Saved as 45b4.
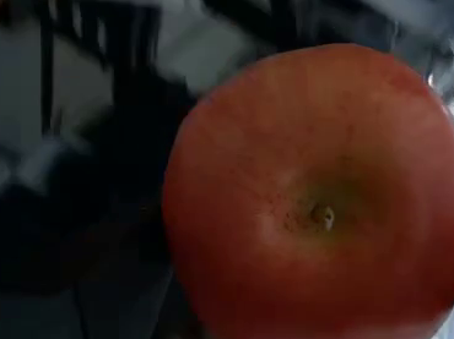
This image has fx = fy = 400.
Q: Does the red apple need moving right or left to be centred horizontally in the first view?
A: left
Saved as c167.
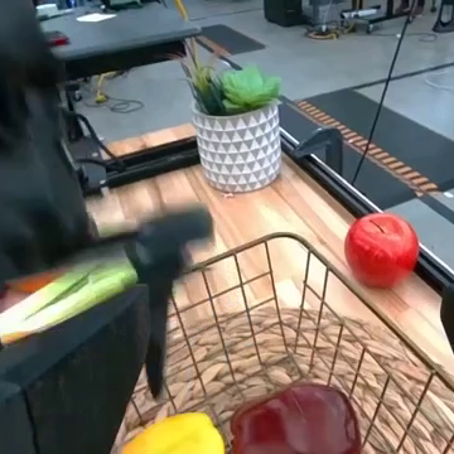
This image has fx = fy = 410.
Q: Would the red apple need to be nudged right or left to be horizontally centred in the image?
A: left
